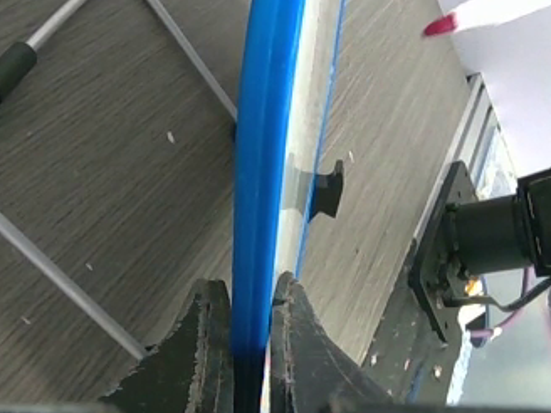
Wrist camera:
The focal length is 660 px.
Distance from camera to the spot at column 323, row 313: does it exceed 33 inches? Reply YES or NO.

NO

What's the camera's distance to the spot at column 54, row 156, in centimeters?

Roughly 24.4 centimeters

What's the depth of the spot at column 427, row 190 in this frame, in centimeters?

Roughly 57.6 centimeters

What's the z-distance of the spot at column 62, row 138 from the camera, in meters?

Roughly 0.249 meters

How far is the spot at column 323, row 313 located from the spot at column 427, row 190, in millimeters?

Roughly 230 millimeters

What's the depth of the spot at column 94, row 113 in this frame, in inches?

Roughly 10.4 inches

